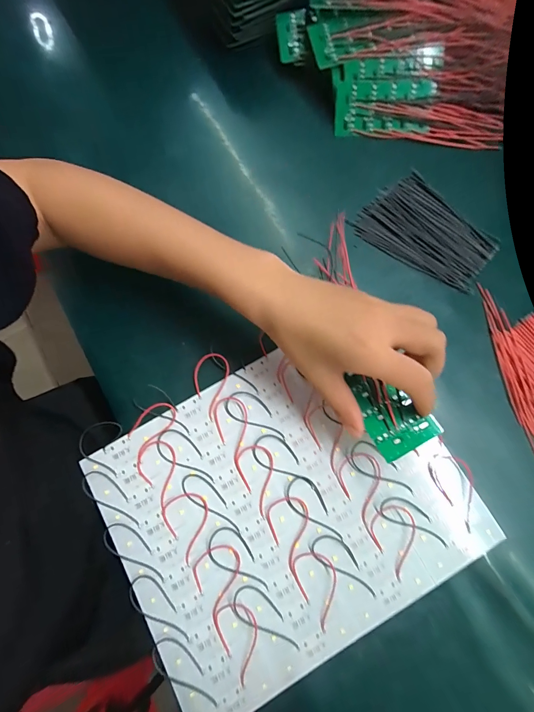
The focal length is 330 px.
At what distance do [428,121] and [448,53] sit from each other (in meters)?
0.062

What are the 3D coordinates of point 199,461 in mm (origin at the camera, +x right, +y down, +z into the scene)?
(-59, 91, 291)

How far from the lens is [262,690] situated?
25.0 centimetres

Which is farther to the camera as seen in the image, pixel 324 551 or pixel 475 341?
pixel 475 341

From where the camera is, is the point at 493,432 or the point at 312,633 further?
the point at 493,432

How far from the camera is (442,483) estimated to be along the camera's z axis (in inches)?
11.08

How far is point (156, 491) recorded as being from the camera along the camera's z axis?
28.5 centimetres

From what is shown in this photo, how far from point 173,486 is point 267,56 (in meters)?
0.469

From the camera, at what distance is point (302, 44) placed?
0.364 m

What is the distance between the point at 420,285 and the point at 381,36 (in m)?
0.253

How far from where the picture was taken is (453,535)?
0.893 feet

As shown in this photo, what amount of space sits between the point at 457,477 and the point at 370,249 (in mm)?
222

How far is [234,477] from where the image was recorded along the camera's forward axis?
287mm

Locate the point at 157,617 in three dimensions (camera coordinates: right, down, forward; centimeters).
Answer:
(-8.5, 20.3, 26.1)

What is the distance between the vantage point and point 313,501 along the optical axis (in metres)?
0.280

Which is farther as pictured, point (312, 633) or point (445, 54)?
point (445, 54)

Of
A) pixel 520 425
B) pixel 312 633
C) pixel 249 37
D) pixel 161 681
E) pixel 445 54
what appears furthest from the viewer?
pixel 161 681

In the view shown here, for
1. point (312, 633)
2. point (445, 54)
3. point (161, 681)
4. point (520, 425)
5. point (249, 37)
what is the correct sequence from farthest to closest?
point (161, 681)
point (249, 37)
point (445, 54)
point (520, 425)
point (312, 633)

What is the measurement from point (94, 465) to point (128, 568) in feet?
0.290

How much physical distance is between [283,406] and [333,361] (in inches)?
3.82

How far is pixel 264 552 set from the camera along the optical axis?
272 millimetres

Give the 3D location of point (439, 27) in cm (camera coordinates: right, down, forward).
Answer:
(17.2, -32.7, 33.3)

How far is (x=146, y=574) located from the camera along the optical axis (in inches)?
10.60
